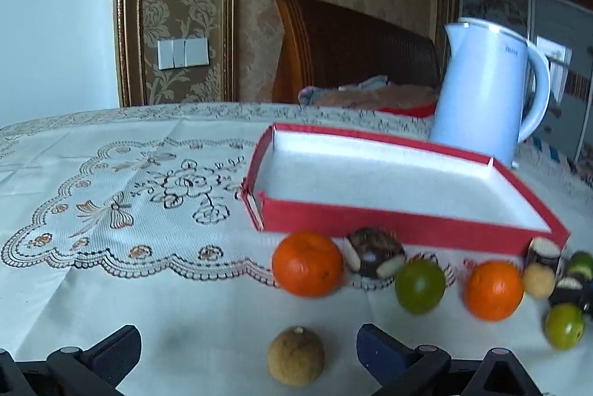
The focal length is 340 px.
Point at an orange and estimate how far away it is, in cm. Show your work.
Pixel: (309, 266)
Edges: (272, 264), (343, 264)
Span in the image = 343 - 272 = 71 px
Real span ≈ 4.4 cm
Depth = focal length × real span / span in the image = 340 × 4.4 / 71 = 21.1 cm
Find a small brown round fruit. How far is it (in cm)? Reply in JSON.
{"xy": [296, 353], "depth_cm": 14.8}
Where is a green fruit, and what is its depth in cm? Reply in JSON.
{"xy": [421, 284], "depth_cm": 18.2}
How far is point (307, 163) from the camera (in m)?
0.375
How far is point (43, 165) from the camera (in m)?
0.389
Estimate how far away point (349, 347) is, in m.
0.174
